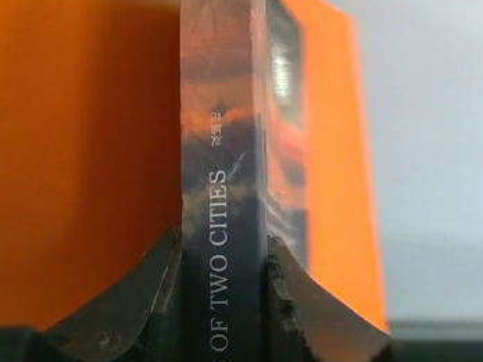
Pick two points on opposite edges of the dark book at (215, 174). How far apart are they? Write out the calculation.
True size ≈ 1.9 cm
Edges: (182, 174), (265, 174)
Apparent size = 265 − 182 = 83 px
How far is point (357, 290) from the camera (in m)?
0.34
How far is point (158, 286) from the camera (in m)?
0.10
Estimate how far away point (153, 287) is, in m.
0.10
